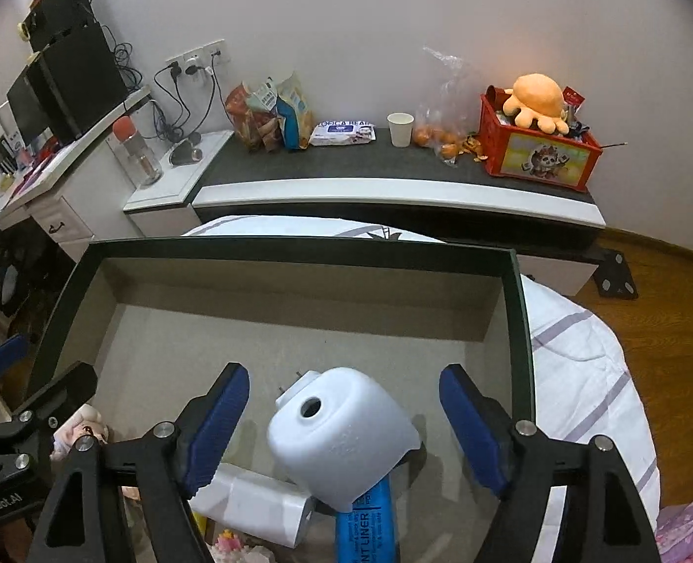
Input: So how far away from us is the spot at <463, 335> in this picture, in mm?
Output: 159 mm.
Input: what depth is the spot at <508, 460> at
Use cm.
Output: 6.0 cm.
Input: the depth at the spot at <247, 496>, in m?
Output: 0.090 m.
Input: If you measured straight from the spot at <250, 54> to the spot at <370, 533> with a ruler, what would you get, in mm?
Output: 1058 mm.
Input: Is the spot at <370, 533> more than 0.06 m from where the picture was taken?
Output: Yes.
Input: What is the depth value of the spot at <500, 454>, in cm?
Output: 6.2 cm.
